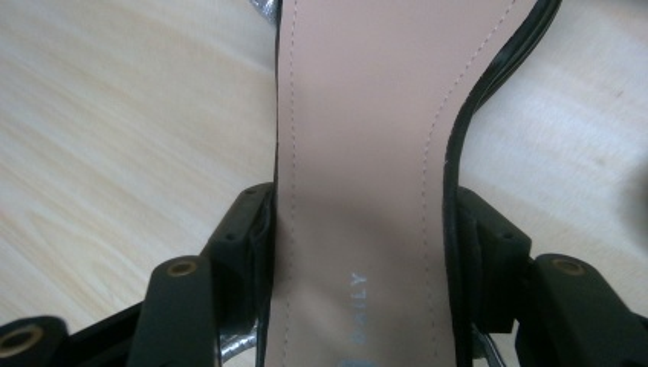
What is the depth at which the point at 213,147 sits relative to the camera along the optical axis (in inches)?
5.79

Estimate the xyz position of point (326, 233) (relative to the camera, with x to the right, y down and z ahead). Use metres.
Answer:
(0.001, 0.013, 0.084)

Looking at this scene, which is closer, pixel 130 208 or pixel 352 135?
pixel 352 135

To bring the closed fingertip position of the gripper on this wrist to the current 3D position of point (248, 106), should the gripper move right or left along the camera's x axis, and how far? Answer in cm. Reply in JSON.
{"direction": "left", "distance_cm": 4.1}

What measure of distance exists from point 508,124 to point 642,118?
1.53 inches

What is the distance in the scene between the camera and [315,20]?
9.1cm

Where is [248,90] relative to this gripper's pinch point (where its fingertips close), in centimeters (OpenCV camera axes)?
(-4.1, -4.6, 3.0)

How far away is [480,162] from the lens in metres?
0.119

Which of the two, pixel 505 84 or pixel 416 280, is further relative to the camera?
pixel 505 84

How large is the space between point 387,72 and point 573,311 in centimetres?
6.4

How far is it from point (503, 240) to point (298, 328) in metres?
0.050

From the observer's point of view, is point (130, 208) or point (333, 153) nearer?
point (333, 153)

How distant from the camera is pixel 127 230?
0.528 ft

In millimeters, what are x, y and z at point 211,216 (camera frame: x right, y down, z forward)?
(-50, 15, 148)

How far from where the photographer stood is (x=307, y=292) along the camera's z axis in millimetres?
82

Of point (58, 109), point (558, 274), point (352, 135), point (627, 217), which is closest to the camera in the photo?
point (558, 274)

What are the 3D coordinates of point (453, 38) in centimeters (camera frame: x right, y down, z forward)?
(3.3, -3.7, 8.4)

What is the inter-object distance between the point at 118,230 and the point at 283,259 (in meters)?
0.120

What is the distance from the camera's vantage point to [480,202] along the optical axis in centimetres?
8.5

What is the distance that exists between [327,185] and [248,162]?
0.067 meters

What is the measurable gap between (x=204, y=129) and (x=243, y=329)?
0.099 m

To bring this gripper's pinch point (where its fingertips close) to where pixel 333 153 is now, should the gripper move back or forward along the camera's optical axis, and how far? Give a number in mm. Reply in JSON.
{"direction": "back", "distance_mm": 26}

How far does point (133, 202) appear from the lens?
15.9cm

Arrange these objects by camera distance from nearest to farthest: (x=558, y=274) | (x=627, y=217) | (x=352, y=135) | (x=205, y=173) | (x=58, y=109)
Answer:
(x=558, y=274), (x=352, y=135), (x=627, y=217), (x=205, y=173), (x=58, y=109)

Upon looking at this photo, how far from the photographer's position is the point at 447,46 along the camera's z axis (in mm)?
84

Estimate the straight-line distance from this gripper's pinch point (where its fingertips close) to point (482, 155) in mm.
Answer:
51

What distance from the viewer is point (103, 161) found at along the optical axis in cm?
16.4
